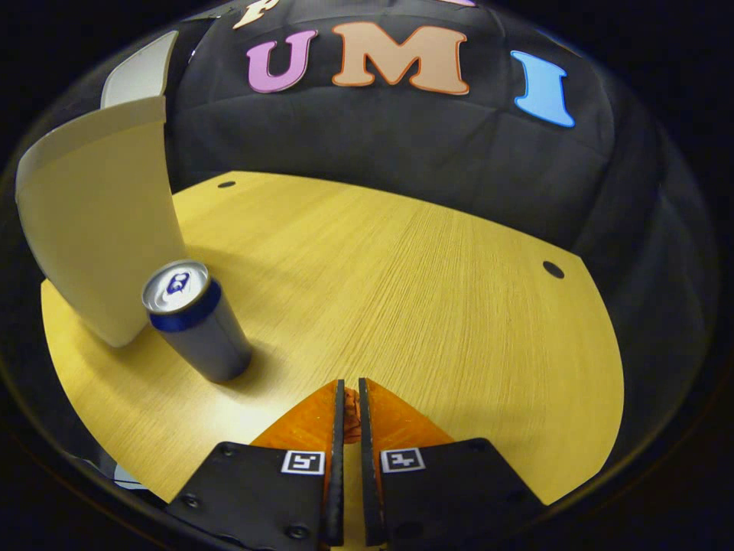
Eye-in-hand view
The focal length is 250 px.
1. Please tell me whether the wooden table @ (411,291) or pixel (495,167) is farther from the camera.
pixel (495,167)
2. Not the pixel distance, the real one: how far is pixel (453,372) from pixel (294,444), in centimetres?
17.6
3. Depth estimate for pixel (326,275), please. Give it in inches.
11.8
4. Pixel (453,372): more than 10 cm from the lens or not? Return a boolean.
true
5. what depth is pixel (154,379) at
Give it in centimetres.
15.3
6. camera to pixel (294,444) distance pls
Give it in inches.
2.7
